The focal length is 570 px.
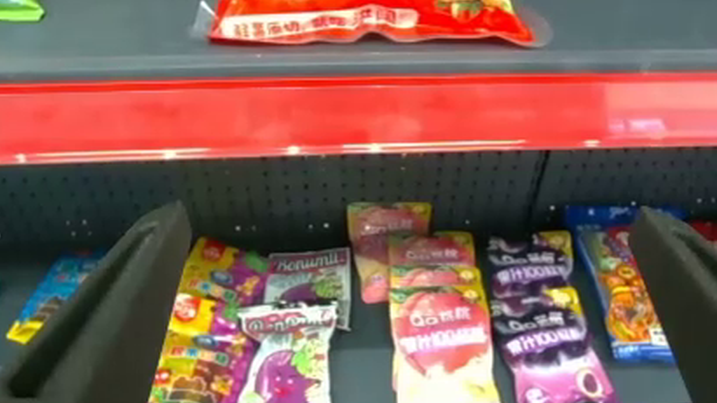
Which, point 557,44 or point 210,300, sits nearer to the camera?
point 557,44

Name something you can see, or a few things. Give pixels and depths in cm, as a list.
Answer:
- candy packets [442,337]: 63.6 cm

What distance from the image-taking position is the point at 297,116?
0.307 meters

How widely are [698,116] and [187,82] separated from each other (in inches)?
10.89

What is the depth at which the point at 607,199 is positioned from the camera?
0.791 meters

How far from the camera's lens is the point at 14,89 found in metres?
0.302

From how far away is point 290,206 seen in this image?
2.543 ft

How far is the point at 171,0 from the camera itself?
1.229ft

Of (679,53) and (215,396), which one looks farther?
(215,396)

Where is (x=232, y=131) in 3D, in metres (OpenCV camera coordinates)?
(-0.066, -0.036, 0.308)

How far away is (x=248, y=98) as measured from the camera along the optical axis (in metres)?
0.304

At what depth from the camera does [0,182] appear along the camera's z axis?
0.734 m

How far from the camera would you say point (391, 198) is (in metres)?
0.773

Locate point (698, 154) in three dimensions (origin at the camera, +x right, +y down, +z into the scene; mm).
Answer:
(451, -61, 760)

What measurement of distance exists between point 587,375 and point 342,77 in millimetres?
483

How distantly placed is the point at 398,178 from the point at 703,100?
46.1 cm

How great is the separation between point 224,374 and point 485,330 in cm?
29.7

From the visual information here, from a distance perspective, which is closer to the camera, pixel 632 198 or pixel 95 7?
pixel 95 7
